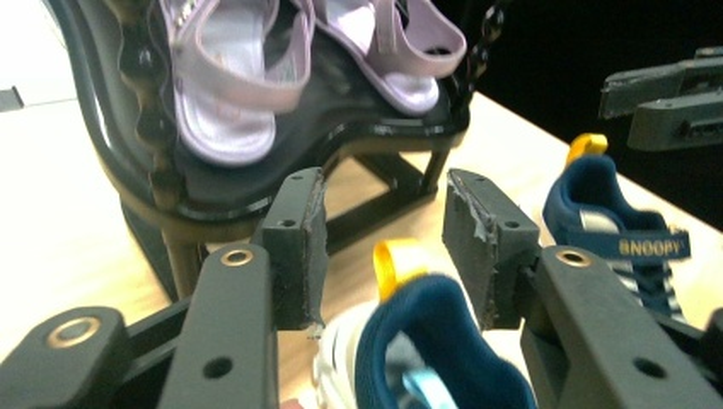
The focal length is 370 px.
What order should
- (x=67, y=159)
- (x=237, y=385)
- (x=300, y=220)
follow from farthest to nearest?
(x=67, y=159), (x=300, y=220), (x=237, y=385)

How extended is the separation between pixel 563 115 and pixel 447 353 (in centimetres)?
116.7

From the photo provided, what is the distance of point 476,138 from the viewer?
19.78 inches

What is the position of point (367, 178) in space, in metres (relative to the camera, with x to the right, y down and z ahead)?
(0.008, -0.027, 0.397)

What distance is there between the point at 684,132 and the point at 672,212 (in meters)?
0.373

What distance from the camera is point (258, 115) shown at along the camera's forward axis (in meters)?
0.210

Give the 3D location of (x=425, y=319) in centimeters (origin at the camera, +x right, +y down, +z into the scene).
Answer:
(3.3, 5.8, 18.6)

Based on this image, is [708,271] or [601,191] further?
[708,271]

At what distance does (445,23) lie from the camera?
281mm

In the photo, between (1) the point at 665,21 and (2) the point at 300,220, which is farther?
(1) the point at 665,21

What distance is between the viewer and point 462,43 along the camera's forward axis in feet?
0.888

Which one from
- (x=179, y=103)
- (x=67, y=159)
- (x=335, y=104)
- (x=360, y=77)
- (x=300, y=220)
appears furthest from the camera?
(x=67, y=159)

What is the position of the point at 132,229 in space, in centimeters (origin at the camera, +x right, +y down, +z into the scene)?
(-17.5, 2.0, 28.3)

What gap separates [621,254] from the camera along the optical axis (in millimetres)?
253

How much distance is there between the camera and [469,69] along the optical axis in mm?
301

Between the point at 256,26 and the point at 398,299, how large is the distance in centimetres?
19.0

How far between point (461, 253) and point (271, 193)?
4.98 inches

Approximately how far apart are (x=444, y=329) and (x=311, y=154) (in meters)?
0.125

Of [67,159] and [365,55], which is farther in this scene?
[67,159]

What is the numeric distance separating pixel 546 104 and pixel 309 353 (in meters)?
1.201

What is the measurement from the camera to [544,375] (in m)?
0.067

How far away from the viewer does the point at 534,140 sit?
53.1 centimetres

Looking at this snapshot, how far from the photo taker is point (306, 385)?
9.12 inches
